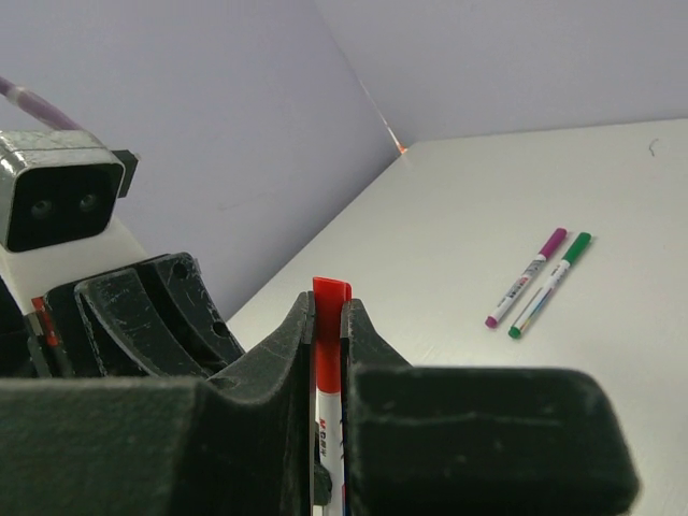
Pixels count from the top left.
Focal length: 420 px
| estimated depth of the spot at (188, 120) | 28 inches. |
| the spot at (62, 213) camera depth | 7 inches. |
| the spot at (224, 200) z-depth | 30 inches. |
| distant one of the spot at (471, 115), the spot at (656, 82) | The spot at (471, 115). |
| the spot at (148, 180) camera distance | 27 inches. |
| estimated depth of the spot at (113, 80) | 25 inches. |
